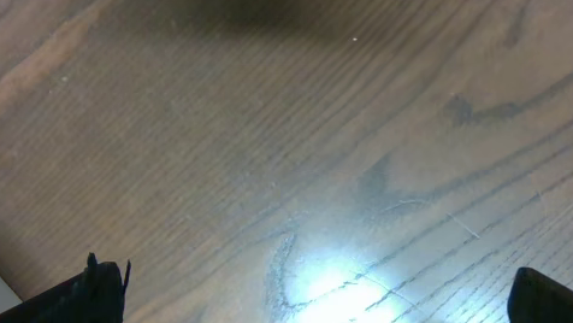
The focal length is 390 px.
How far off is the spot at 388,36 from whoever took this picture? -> approximately 23.2 centimeters
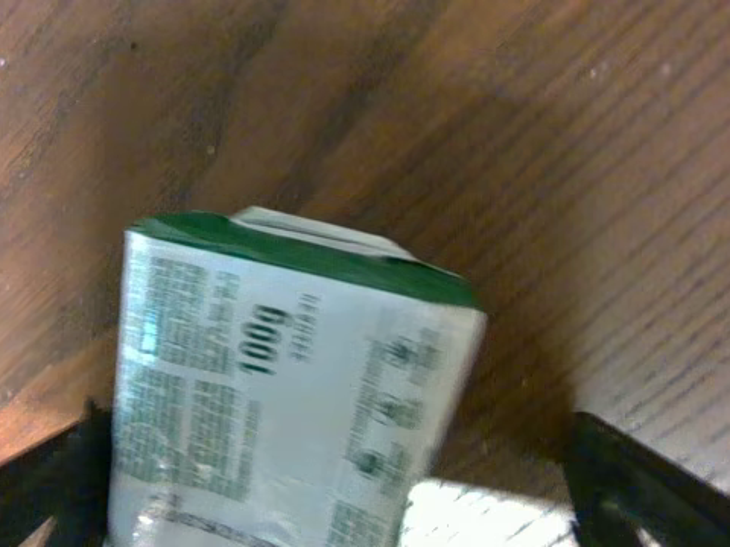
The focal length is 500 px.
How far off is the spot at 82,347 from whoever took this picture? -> approximately 10.9 centimeters
